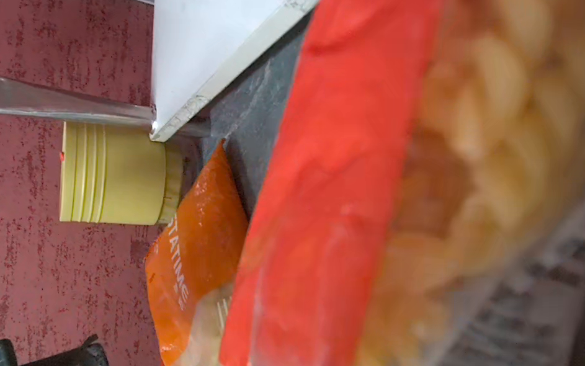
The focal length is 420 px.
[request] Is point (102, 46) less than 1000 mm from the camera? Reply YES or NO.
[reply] YES
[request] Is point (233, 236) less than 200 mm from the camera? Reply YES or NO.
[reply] NO
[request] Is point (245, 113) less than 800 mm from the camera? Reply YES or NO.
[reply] YES
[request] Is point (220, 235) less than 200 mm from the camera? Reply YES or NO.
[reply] NO
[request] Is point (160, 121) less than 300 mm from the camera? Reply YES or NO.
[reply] NO
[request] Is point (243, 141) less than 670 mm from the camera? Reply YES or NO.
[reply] YES
